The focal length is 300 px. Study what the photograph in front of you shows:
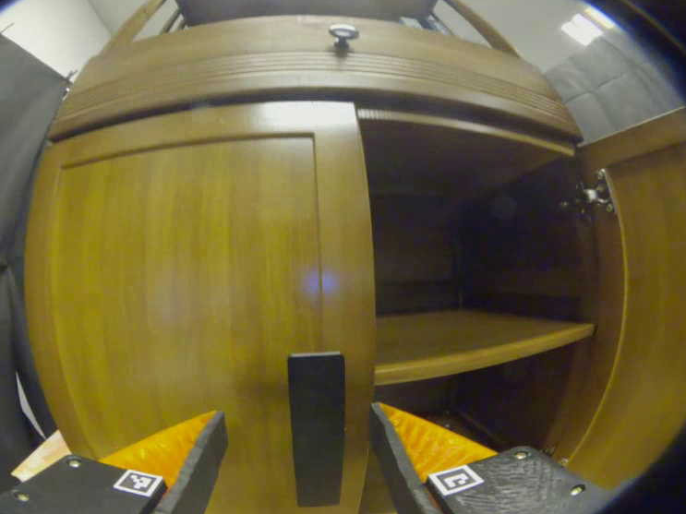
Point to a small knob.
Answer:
[343, 32]

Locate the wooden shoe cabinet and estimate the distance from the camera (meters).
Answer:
(305, 69), 0.222 meters

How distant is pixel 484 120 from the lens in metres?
0.263

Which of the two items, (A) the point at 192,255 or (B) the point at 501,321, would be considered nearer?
(A) the point at 192,255

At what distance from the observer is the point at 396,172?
1.418 feet

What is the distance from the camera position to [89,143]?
0.158 metres

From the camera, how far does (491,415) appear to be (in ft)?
1.449

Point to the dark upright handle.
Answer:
[316, 427]

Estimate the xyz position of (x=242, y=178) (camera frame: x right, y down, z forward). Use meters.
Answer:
(-0.068, -0.063, 0.190)

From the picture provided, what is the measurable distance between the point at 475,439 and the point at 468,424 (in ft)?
0.168

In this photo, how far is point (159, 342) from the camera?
16.6cm

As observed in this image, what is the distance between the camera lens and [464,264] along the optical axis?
0.583 metres

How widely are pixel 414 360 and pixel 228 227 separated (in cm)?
18.6

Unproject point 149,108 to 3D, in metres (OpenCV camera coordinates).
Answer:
(-0.164, -0.156, 0.190)

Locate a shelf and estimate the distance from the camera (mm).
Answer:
(471,343), 267 mm

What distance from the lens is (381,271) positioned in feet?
1.876

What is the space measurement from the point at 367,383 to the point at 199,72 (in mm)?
336

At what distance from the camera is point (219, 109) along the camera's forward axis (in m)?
0.192

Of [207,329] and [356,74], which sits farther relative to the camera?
[356,74]

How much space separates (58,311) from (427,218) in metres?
0.617

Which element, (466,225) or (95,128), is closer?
(95,128)
